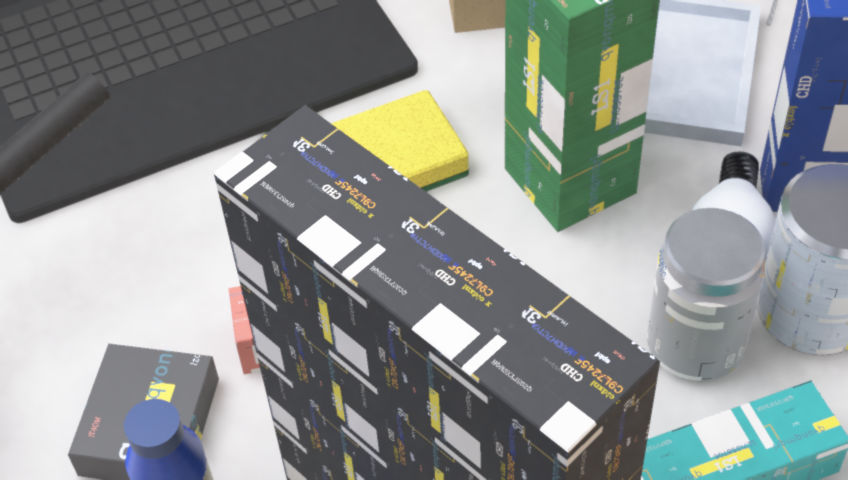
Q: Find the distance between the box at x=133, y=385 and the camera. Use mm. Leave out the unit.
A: 897
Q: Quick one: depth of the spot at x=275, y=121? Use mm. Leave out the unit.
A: 1058
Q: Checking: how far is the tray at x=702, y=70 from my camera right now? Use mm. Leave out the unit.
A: 1080
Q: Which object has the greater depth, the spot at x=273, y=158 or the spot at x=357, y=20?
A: spot at x=357, y=20
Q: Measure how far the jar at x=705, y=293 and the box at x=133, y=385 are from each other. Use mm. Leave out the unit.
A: 357
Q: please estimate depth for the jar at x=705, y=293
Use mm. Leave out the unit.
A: 841
